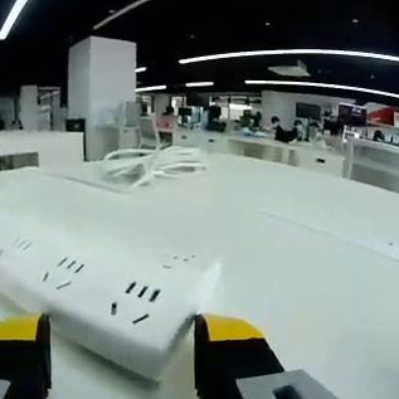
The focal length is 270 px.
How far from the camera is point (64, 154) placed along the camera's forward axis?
6.558 ft

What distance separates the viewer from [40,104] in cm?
444.2

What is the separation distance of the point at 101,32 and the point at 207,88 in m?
2.308

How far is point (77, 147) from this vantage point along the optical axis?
2087mm

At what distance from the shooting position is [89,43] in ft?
12.404

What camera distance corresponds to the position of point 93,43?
382.3cm

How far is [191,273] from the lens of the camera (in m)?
0.141

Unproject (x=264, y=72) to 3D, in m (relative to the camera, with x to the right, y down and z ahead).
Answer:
(1.431, -2.435, 4.747)

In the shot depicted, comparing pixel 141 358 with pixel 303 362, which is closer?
pixel 141 358

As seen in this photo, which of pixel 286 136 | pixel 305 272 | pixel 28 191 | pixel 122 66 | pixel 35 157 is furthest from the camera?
pixel 122 66

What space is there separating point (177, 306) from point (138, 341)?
1.01 inches

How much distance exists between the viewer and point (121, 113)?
3944mm

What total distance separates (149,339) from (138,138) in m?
3.739

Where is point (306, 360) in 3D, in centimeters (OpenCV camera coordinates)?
(6.9, 8.9, 12.5)

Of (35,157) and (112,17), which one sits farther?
(112,17)

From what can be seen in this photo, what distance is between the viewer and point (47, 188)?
0.391m

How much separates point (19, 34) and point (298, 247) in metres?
5.525
